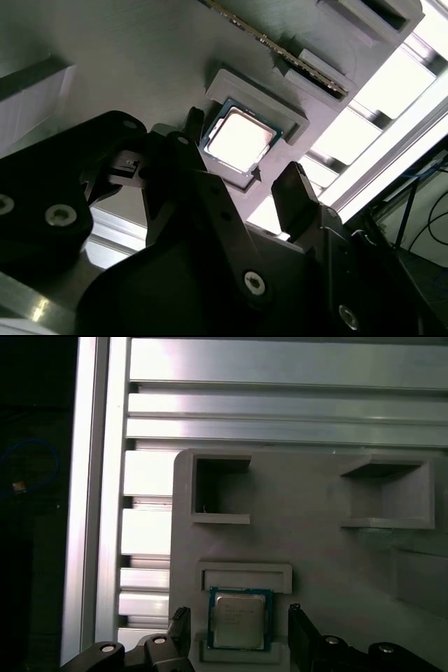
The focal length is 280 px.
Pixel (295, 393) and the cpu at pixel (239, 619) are 153 mm apart.
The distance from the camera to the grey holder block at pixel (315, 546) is 177 mm.
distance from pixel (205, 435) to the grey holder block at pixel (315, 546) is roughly 104 mm
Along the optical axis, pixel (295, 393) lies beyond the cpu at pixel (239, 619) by 29 mm.
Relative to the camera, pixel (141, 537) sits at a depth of 187 mm.
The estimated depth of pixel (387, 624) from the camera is 175 mm.
